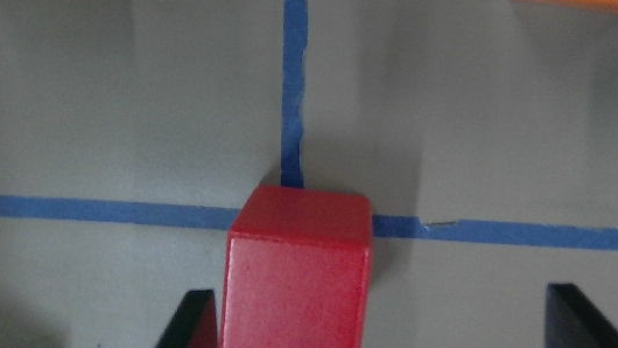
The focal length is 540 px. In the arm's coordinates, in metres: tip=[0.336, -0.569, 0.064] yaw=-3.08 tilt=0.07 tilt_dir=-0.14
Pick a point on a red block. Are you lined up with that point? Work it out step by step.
Red block: at (300, 243)
Going straight down, the gripper lands at: (376, 265)
Gap right in the image ≈ -0.027 m
Gap up in the image ≈ 0.009 m
Image right, in the arm's axes = (cos(yaw), sin(yaw)) = (cos(-3.08), sin(-3.08)) = (-0.998, -0.062)
Image up, in the arm's axes = (-sin(yaw), cos(yaw)) = (0.062, -0.998)
Move = gap right × image right + gap up × image up = -0.027 × (-0.998, -0.062) + 0.009 × (0.062, -0.998) = (0.028, -0.007) m
Goal = tip + move = (0.336, -0.569) + (0.028, -0.007) = (0.364, -0.576) m
Length of the move = √(0.028² + (-0.007)²) = 0.029 m
Lined up (within 0.02 m)? 0.029 ≥ 0.02, so no
